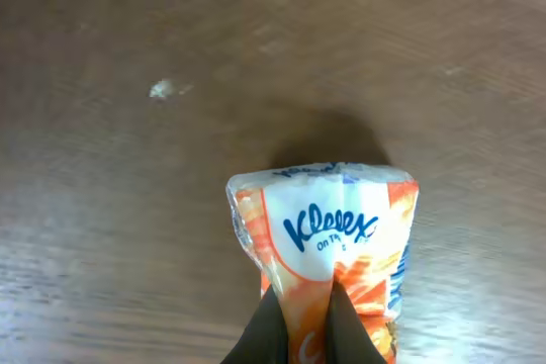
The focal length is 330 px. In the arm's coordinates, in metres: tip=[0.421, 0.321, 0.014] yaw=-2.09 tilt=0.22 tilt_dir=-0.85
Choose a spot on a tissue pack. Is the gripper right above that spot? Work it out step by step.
Tissue pack: pixel (323, 228)
Where the gripper would land: (303, 301)
Error right in the image ~ 0.003 m
Error up in the image ~ 0.028 m
Image right, in the arm's axes = (cos(yaw), sin(yaw)) = (cos(-2.09), sin(-2.09)) = (-0.496, -0.868)
Image up, in the arm's axes = (-sin(yaw), cos(yaw)) = (0.868, -0.496)
Move = error right * image right + error up * image up = 0.003 * (-0.496, -0.868) + 0.028 * (0.868, -0.496) = (0.023, -0.016) m
New position = tip + move = (0.421, 0.321) + (0.023, -0.016) = (0.444, 0.305) m
Distance to move = sqrt(0.023**2 + (-0.016)**2) = 0.028 m
Lined up (within 0.02 m)? 0.028 >= 0.02, so no
